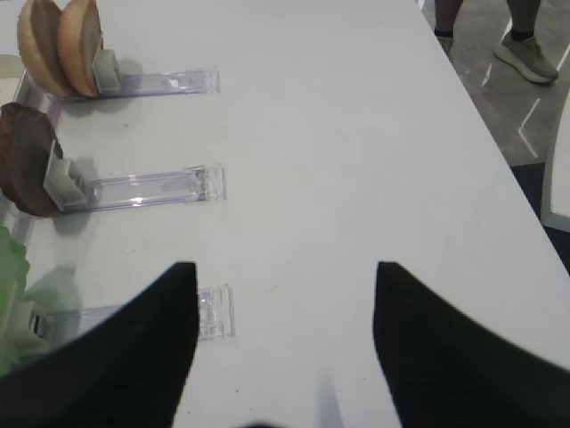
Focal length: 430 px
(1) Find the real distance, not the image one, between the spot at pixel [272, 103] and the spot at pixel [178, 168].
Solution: about 12.8 centimeters
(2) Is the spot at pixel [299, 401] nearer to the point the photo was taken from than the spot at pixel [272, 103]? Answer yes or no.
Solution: yes
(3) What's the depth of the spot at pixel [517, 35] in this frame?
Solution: about 183.8 centimeters
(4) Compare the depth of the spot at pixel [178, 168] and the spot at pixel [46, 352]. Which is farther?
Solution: the spot at pixel [178, 168]
